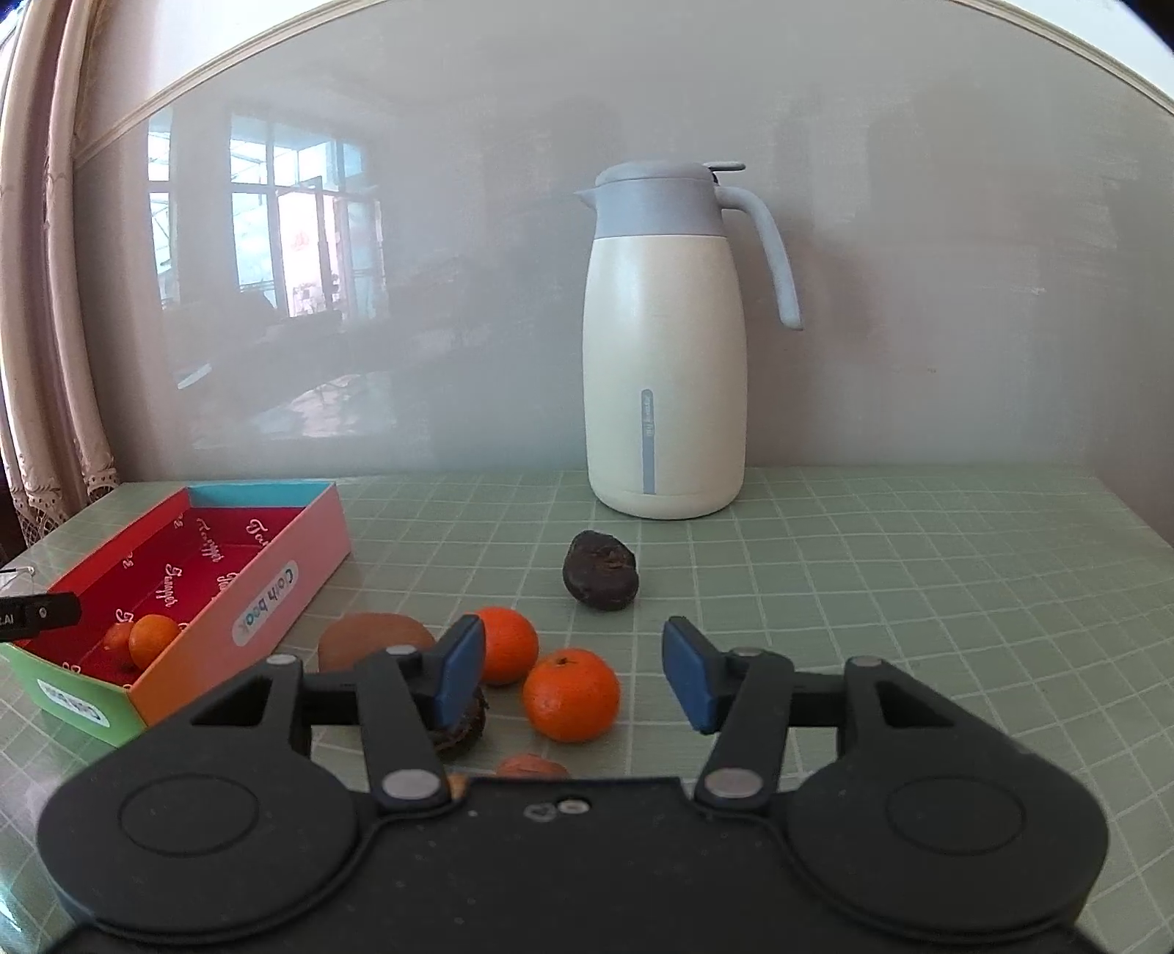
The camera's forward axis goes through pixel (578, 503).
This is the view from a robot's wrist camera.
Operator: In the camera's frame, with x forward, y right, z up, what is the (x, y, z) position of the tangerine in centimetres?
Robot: (21.7, -0.2, -8.0)
